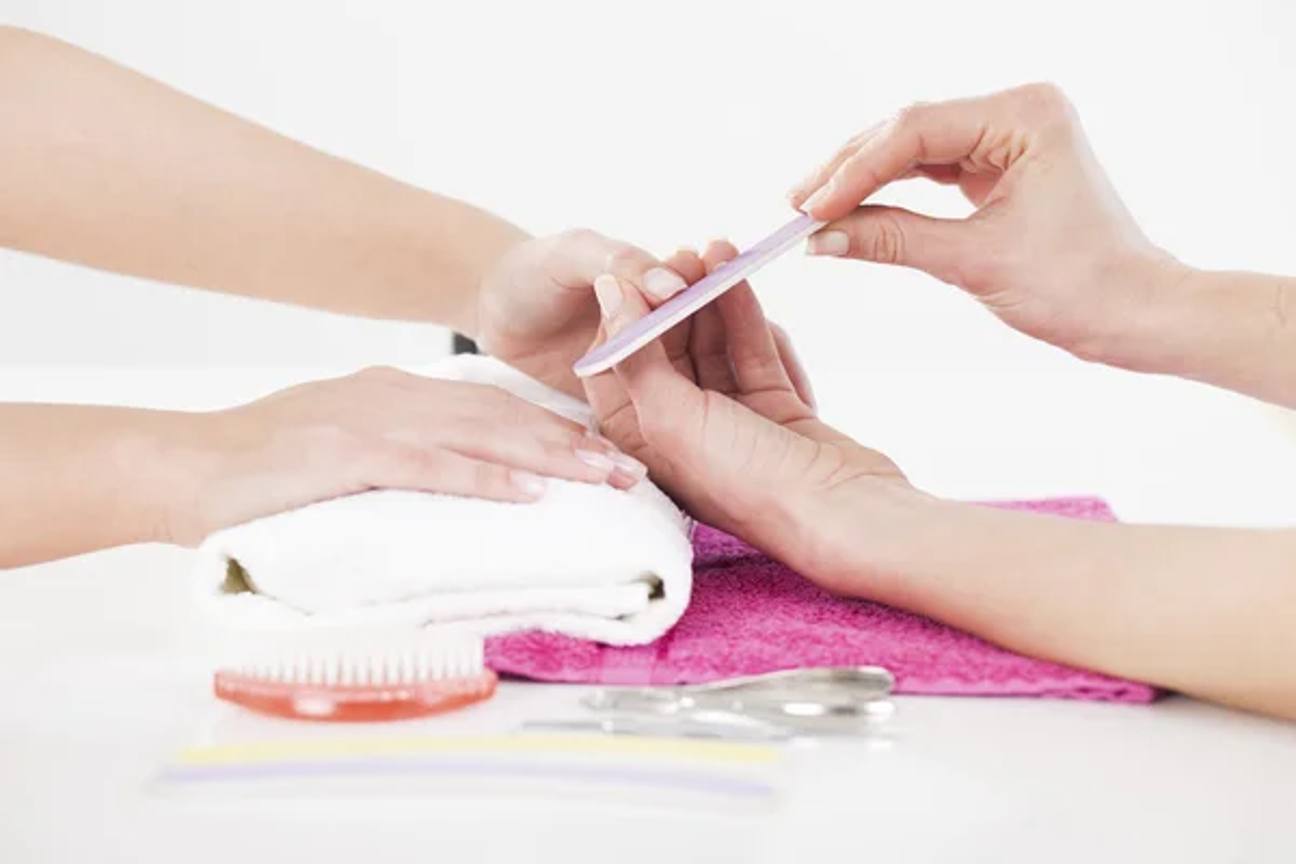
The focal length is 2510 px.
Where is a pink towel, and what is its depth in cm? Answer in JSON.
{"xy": [806, 636], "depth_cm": 91.1}
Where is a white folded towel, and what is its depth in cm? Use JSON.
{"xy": [463, 556], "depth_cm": 91.6}
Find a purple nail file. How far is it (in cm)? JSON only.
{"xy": [694, 297], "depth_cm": 98.5}
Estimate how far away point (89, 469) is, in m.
0.94
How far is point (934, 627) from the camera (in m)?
0.94
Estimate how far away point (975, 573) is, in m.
0.92
